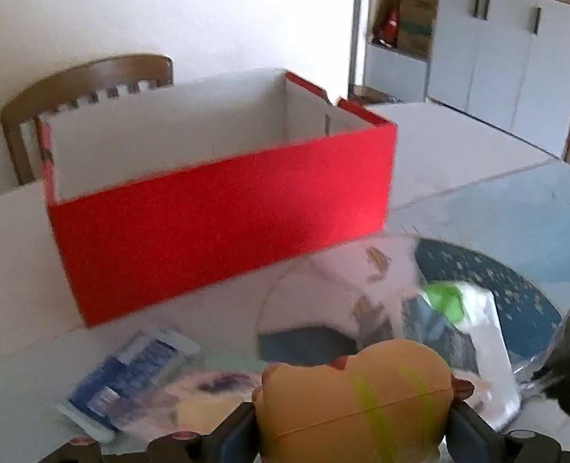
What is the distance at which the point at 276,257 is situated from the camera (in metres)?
0.392

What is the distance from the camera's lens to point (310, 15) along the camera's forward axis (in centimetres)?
132.3

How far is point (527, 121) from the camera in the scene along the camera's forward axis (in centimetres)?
219.2

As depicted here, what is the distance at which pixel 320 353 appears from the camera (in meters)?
0.312

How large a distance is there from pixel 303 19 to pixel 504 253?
3.744 ft

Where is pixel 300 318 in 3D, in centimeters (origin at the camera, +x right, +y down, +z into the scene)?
(1.1, 6.4, 34.2)

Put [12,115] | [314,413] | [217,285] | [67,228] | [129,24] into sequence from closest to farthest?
[314,413] < [67,228] < [217,285] < [12,115] < [129,24]

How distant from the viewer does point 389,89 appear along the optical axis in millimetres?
3071

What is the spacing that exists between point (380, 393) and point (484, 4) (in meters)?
2.651

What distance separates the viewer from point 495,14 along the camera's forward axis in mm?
2140

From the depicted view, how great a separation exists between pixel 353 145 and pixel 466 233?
0.519ft

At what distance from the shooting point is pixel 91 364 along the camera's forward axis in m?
0.305

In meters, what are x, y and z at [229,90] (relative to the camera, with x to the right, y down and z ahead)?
(-0.066, -0.160, 0.512)

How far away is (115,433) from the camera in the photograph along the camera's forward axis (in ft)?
0.830

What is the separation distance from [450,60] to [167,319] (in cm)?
266.4

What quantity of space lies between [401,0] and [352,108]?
2.770m

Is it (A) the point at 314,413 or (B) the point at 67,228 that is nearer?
(A) the point at 314,413

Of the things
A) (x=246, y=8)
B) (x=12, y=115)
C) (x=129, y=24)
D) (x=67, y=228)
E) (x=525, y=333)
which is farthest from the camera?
(x=246, y=8)

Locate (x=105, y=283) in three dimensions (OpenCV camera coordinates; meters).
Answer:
(-0.132, 0.034, 0.322)

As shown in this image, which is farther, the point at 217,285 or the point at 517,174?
the point at 517,174

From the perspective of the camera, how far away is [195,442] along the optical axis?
99 millimetres

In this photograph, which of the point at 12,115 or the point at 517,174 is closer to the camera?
the point at 517,174

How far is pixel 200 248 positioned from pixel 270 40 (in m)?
1.116
